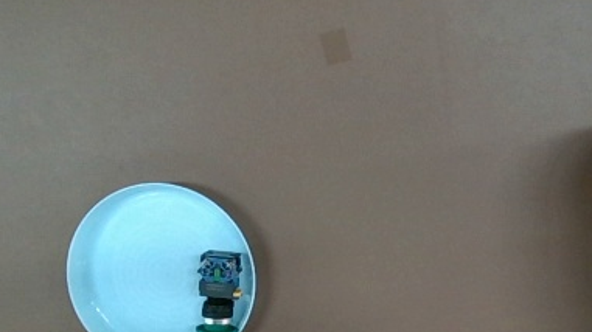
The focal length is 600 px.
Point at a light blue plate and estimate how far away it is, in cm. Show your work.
Position in the image: (139, 244)
Edge pixels: (67, 276), (254, 276)
Size in pixels = 254 - 67 = 187 px
Real size ≈ 18.3 cm
Depth = focal length · real size / size in pixels = 600 · 18.3 / 187 = 58.7 cm
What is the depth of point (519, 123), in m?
0.555
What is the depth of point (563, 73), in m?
0.546
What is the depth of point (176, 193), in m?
0.574
